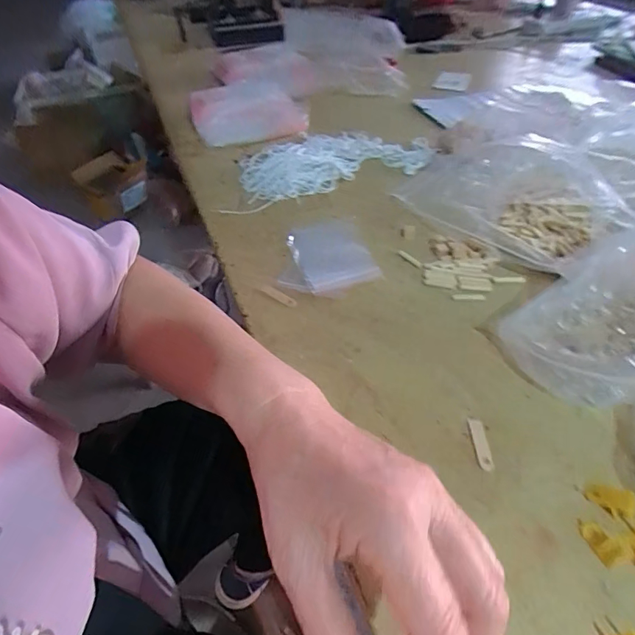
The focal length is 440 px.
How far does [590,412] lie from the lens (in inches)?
13.14

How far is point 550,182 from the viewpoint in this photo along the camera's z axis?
0.547 meters

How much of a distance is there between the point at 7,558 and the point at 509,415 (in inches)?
12.93

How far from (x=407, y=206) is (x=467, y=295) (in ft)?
0.493

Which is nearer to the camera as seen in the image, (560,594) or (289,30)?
(560,594)

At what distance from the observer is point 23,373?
27.6 centimetres

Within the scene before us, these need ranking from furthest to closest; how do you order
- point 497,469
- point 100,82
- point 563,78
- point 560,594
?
point 100,82, point 563,78, point 497,469, point 560,594

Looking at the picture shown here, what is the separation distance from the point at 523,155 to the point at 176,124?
0.506m

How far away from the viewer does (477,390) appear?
34.9cm

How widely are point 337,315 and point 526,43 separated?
118.7cm

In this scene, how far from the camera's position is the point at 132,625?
0.304 m

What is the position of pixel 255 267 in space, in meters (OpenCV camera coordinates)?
(-0.064, -0.053, 0.461)

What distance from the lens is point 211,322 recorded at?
0.295 m

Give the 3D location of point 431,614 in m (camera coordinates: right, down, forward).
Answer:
(0.039, 0.101, 0.151)

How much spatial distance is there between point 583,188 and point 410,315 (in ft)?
0.967

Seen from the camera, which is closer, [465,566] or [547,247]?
[465,566]

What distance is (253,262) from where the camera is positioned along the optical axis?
0.466 m

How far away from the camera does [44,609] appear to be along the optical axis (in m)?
0.247

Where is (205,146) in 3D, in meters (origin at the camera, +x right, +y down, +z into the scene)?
(-0.160, -0.244, 0.634)

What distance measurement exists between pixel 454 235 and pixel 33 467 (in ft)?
1.370

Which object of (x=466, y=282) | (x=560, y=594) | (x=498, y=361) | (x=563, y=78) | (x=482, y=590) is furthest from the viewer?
(x=563, y=78)

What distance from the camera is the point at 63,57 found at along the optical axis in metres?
2.300

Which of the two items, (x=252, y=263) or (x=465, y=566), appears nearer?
(x=465, y=566)
